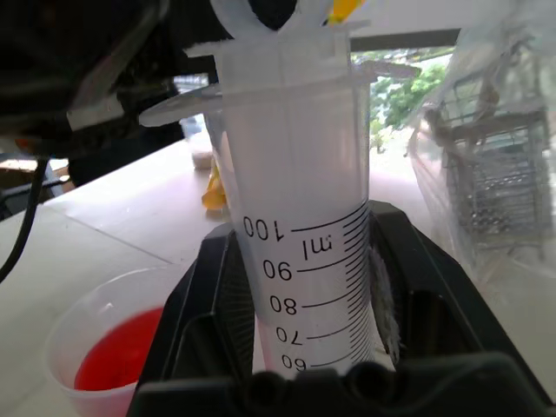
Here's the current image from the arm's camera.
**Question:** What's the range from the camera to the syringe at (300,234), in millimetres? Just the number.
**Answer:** 72

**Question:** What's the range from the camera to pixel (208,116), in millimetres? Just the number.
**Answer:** 73

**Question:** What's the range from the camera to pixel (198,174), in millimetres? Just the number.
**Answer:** 672

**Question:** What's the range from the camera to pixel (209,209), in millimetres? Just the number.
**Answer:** 531

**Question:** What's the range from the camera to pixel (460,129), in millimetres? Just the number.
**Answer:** 284

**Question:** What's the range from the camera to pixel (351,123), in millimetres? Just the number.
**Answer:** 69

